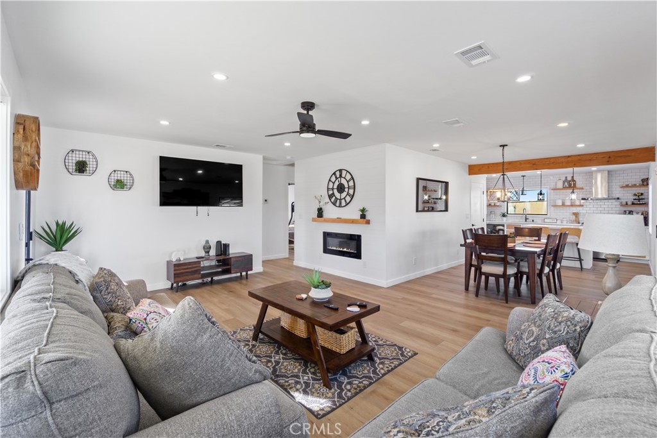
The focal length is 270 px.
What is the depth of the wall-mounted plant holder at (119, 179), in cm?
414.3
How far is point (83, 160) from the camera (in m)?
3.795
